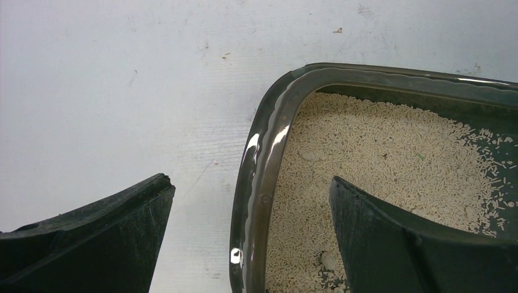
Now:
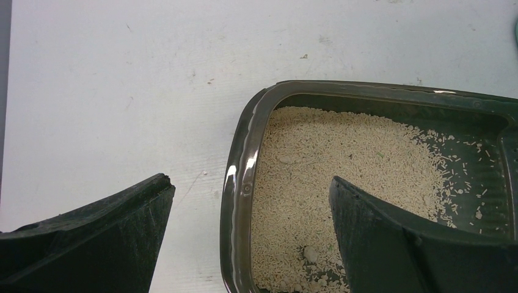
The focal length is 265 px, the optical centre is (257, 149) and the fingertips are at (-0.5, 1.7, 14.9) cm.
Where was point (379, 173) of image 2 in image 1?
[417, 178]
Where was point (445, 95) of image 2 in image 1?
out of view
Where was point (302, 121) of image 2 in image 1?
[331, 111]
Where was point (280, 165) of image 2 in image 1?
[302, 162]
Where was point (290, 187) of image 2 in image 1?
[311, 186]
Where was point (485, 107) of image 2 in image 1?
out of view
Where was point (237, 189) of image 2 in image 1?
[254, 194]
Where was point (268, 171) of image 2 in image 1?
[288, 168]
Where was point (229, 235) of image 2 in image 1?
[242, 244]
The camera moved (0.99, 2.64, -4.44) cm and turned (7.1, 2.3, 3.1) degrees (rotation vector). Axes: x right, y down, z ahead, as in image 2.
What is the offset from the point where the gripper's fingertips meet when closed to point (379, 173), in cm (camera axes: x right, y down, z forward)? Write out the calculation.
Same point in image 1: (417, 178)
Lens distortion: small
Corrected for the turn = (417, 178) rotated by (-7.1, -2.3, -3.1) degrees = (408, 202)
Shift in x = 408 − 379 = 29 px
Pixels from centre = 408 − 257 = 151 px
Depth = (focal length × move right − pixels from centre × move ahead) / shift = (265 × 0.99 − 151 × (-4.44)) / 29 = (262.35 − (-670.44)) / 29 = 932.79 / 29 = 32.2 cm
Right of the camera ≈ 14.9 cm
Down from the camera ≈ 2.8 cm
Offset = (right, down, depth) − fingertips = (14.9, 2.8, 32.2) − (-0.5, 1.7, 14.9) = (15.4, 1.1, 17.3) cm
Between the fingers? no
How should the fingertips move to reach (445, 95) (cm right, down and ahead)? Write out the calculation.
Same point in image 1: out of view, so can't triangulate
Depth by eye ≈ 26.7 cm
Right of the camera ≈ 19.2 cm
Down from the camera ≈ -5.5 cm
Offset = (right, down, depth) − fingertips = (19.2, -5.5, 26.7) − (-0.5, 1.7, 14.9) = (19.7, -7.2, 11.8) cm
Between the fingers? no
